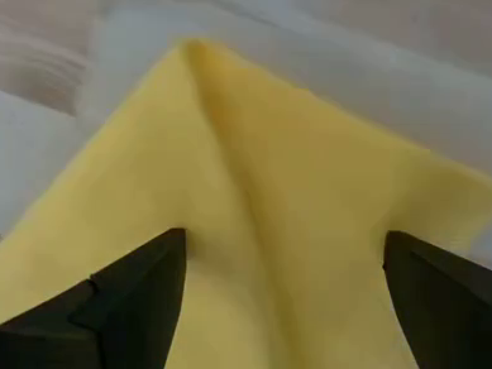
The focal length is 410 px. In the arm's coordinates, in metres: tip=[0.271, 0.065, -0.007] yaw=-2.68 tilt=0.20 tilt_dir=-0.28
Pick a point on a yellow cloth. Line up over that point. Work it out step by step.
Yellow cloth: pixel (261, 200)
Where the gripper would land: (288, 240)
Error right in the image ≈ -0.008 m
Error up in the image ≈ 0.012 m
Image right, in the arm's axes = (cos(yaw), sin(yaw)) = (cos(-2.68), sin(-2.68)) = (-0.895, -0.445)
Image up, in the arm's axes = (-sin(yaw), cos(yaw)) = (0.445, -0.895)
Move = error right * image right + error up * image up = -0.008 * (-0.895, -0.445) + 0.012 * (0.445, -0.895) = (0.013, -0.007) m
Target = tip + move = (0.271, 0.065) + (0.013, -0.007) = (0.284, 0.058) m
Distance to move = sqrt(0.013^2 + (-0.007)^2) = 0.015 m
Lined up to begin with (within 0.02 m)? 0.015 < 0.02, so yes
